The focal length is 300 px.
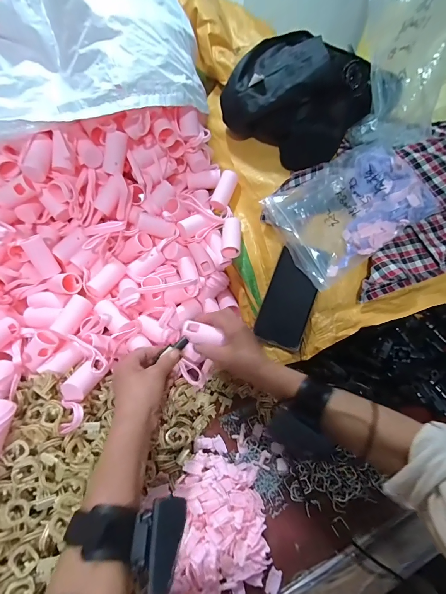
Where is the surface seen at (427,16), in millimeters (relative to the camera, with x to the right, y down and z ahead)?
(274, -375, 435)

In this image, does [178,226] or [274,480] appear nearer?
[274,480]

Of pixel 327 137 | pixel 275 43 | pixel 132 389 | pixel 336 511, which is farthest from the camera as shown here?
pixel 275 43

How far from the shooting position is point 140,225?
1.590 feet

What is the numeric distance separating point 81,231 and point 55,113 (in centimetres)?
16.0

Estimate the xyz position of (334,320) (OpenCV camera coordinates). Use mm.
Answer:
(166, 37, 450)

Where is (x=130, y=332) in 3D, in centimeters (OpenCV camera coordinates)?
(-13.7, 5.4, 43.5)

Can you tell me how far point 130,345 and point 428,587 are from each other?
0.539 meters

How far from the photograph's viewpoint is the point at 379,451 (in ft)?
0.994

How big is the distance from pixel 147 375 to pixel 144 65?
41.8 cm

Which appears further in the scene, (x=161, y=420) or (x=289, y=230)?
(x=289, y=230)

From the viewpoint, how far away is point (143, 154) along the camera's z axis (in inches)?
19.65

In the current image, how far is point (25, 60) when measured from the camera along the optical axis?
0.450 metres

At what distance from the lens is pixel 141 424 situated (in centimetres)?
28.6

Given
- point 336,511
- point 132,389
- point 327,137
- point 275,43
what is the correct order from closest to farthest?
point 132,389, point 336,511, point 327,137, point 275,43

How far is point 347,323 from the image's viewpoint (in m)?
0.444

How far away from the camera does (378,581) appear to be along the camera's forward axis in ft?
1.014

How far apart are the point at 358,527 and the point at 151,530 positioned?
10.55 inches

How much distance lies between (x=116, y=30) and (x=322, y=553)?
0.717 metres

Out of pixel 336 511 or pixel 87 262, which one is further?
pixel 87 262

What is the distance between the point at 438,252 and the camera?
478 millimetres

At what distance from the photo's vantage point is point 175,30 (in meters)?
0.491

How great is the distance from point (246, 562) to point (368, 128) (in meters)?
0.619
